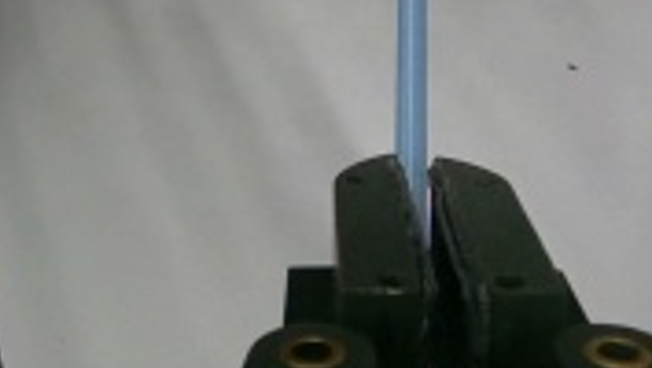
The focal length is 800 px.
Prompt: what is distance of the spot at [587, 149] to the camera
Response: 18.2 centimetres

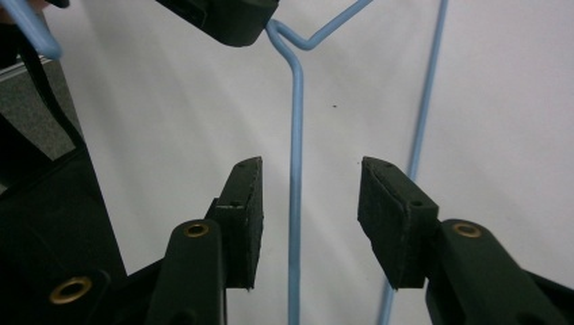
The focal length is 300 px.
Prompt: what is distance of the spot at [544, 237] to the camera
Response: 15.5 centimetres

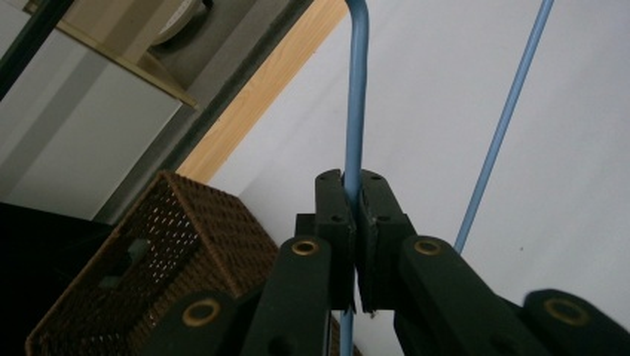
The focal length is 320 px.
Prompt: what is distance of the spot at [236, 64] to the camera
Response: 141.3 centimetres

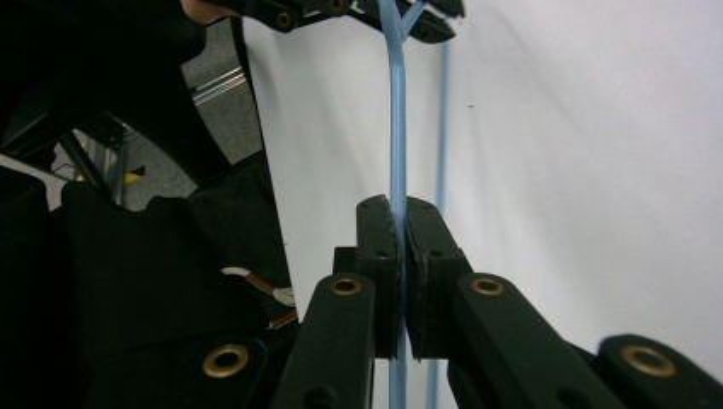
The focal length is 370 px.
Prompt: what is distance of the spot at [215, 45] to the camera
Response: 163.0 centimetres

